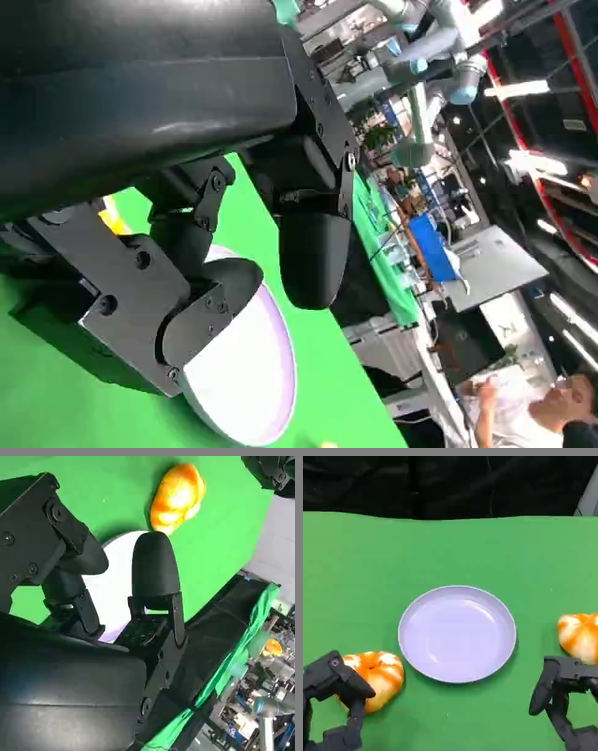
> What's the spatial distance between the plate seen at (x=252, y=373) and point (x=532, y=67), in mm? Reply in plain English.
Straight line: 5436 mm.
> Say the depth of point (x=268, y=331). Use mm. Reply in plain English.
Its depth is about 443 mm.
> Which object, point (x=380, y=307) or the plate seen at (x=252, y=373), has more distance to the camera? Reply in plain English.
The more distant is point (x=380, y=307).
> What's nearer the camera in this picture, point (x=549, y=218) or point (x=173, y=427)? Reply in plain English.
Point (x=173, y=427) is nearer.
> Point (x=412, y=270) or point (x=532, y=67): which one is farther away from the camera? Reply in plain English.
Point (x=532, y=67) sits farther back.
> Checking: how far is point (x=268, y=331) from point (x=267, y=375), in mm? Reply in plain English.
Roughly 55 mm in a straight line.
